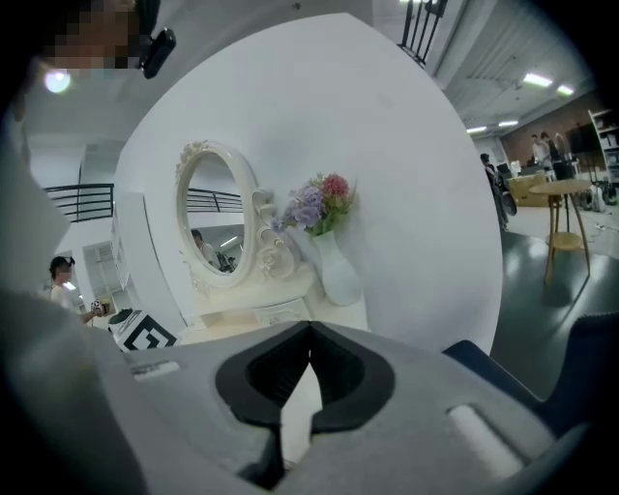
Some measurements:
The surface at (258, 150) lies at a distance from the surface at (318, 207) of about 37 centimetres.
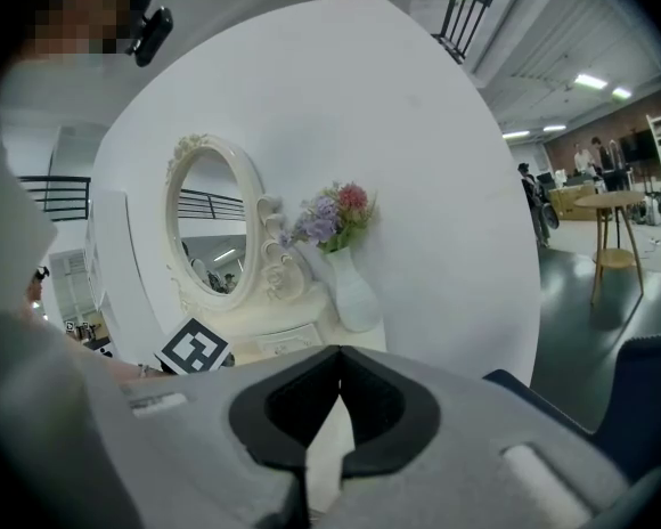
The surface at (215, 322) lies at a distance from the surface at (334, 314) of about 51 centimetres.
